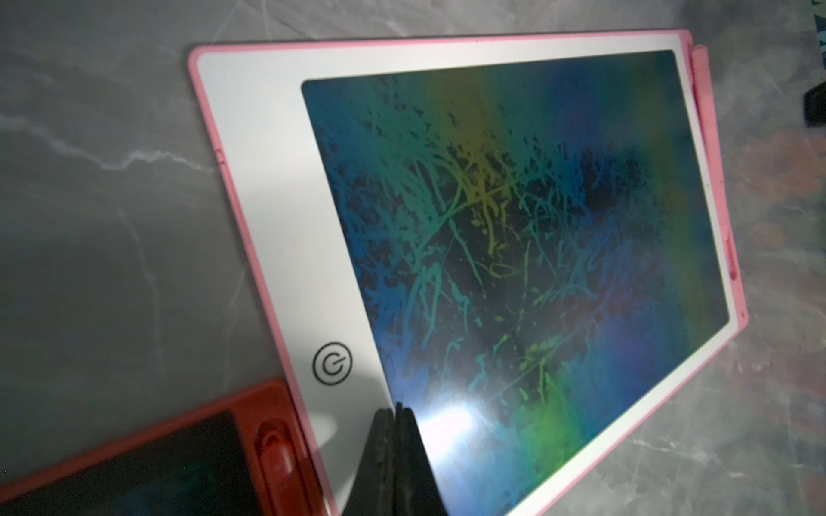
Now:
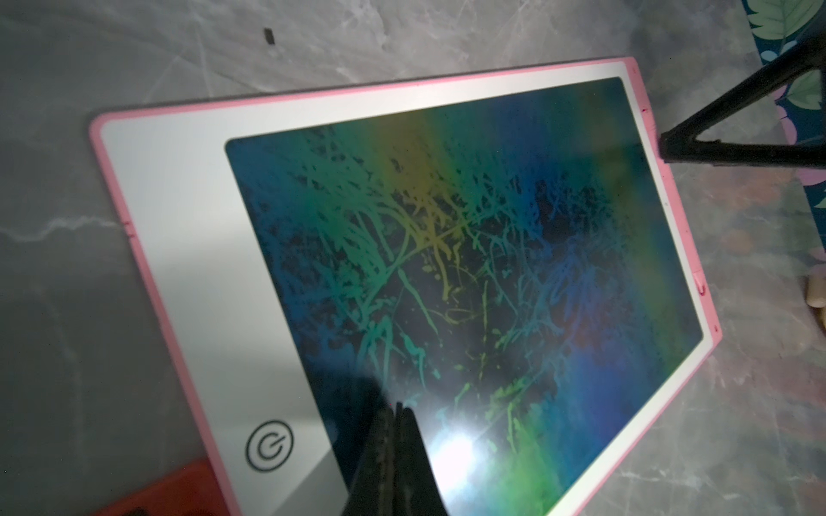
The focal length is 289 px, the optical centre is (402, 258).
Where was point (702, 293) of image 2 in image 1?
[733, 278]
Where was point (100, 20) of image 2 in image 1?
out of view
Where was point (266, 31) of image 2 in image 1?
out of view
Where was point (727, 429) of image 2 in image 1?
[740, 413]
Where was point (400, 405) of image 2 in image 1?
moved
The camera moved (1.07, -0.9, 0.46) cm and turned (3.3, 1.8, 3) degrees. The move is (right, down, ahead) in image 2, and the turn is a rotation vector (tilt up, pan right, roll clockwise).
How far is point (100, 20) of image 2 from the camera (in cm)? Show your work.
In image 1: out of view, so can't triangulate
Depth by eye ≈ 7.6 cm
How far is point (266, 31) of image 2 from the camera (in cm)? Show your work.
In image 1: out of view, so can't triangulate
Depth by eye ≈ 9.4 cm
